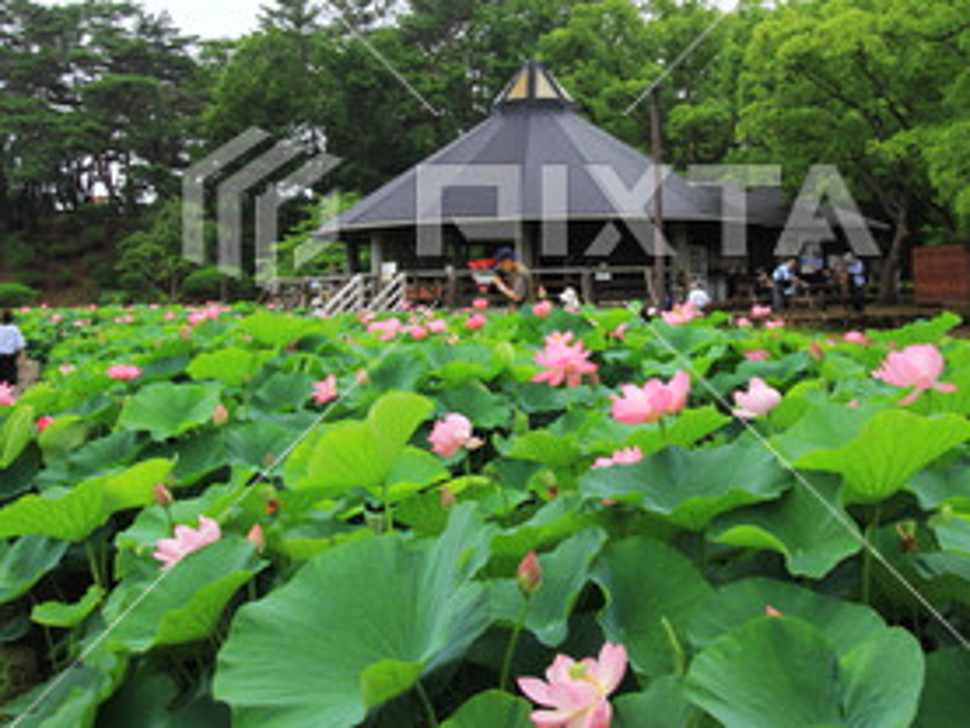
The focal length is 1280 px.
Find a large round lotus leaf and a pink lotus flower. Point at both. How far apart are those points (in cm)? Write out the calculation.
Large round lotus leaf: at (348, 638), depth ~ 215.1 cm
Pink lotus flower: at (576, 698), depth ~ 206.9 cm
Gap across the image ~ 38.8 cm
Depth gap = 215.1 - 206.9 = 8.2 cm
Distance = sqrt(gap across the image**2 + depth gap**2) = sqrt(38.8**2 + 8.2**2) = 39.7 cm
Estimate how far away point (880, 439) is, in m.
2.212
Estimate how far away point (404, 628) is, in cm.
215.2
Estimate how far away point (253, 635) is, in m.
2.154
